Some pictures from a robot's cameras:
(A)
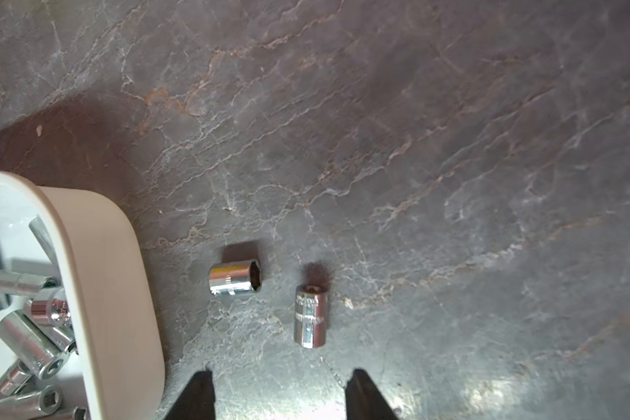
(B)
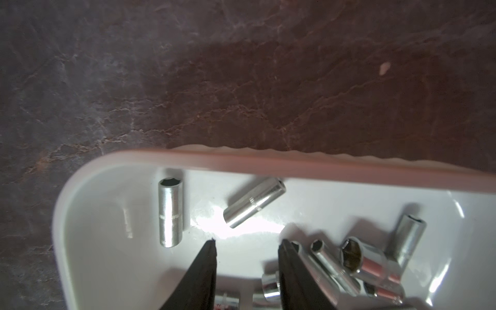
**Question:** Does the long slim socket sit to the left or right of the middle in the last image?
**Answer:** Right

